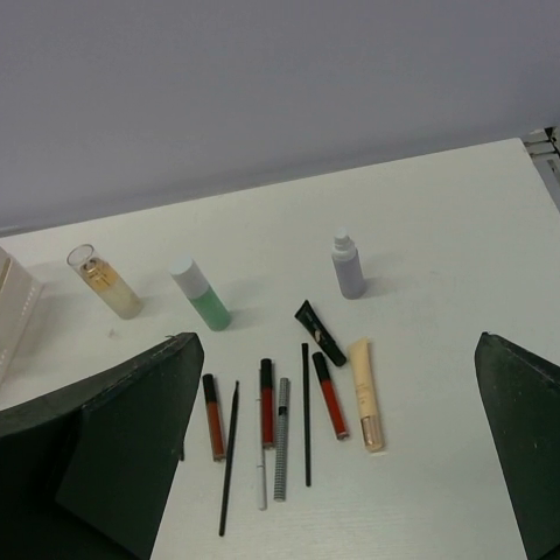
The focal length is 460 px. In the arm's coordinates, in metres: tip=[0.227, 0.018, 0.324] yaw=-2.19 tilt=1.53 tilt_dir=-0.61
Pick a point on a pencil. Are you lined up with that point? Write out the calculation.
Pencil: pixel (235, 405)
Where the gripper would land if lowered straight down: (414, 533)
Gap right in the picture: about -0.185 m
Gap up in the picture: about 0.134 m
Picture right, in the arm's axes = (cos(yaw), sin(yaw)) = (cos(-2.19), sin(-2.19)) = (-0.580, -0.814)
Picture up, in the arm's axes = (-sin(yaw), cos(yaw)) = (0.814, -0.580)
Move = gap right * picture right + gap up * picture up = -0.185 * (-0.580, -0.814) + 0.134 * (0.814, -0.580) = (0.216, 0.073) m
Target = tip + move = (0.227, 0.018) + (0.216, 0.073) = (0.443, 0.091) m
Length of the move = sqrt(0.216^2 + 0.073^2) = 0.228 m
Lined up (within 0.02 m)? 0.228 >= 0.02, so no
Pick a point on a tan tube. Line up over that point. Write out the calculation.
Tan tube: pixel (358, 349)
Where the gripper would land if lowered straight down: (414, 533)
Gap right in the picture: about -0.043 m
Gap up in the picture: about 0.184 m
Picture right, in the arm's axes = (cos(yaw), sin(yaw)) = (cos(-2.19), sin(-2.19)) = (-0.580, -0.814)
Picture up, in the arm's axes = (-sin(yaw), cos(yaw)) = (0.814, -0.580)
Move = gap right * picture right + gap up * picture up = -0.043 * (-0.580, -0.814) + 0.184 * (0.814, -0.580) = (0.175, -0.072) m
Target = tip + move = (0.227, 0.018) + (0.175, -0.072) = (0.402, -0.054) m
Length of the move = sqrt(0.175^2 + (-0.072)^2) = 0.189 m
Lined up already (within 0.02 m)? 0.189 >= 0.02, so no
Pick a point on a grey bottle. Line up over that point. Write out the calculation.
Grey bottle: pixel (345, 257)
Where the gripper would land if lowered straight down: (414, 533)
Gap right in the picture: about -0.044 m
Gap up in the picture: about 0.265 m
Picture right, in the arm's axes = (cos(yaw), sin(yaw)) = (cos(-2.19), sin(-2.19)) = (-0.580, -0.814)
Picture up, in the arm's axes = (-sin(yaw), cos(yaw)) = (0.814, -0.580)
Move = gap right * picture right + gap up * picture up = -0.044 * (-0.580, -0.814) + 0.265 * (0.814, -0.580) = (0.241, -0.118) m
Target = tip + move = (0.227, 0.018) + (0.241, -0.118) = (0.468, -0.100) m
Length of the move = sqrt(0.241^2 + (-0.118)^2) = 0.268 m
Lined up already (within 0.02 m)? 0.268 >= 0.02, so no
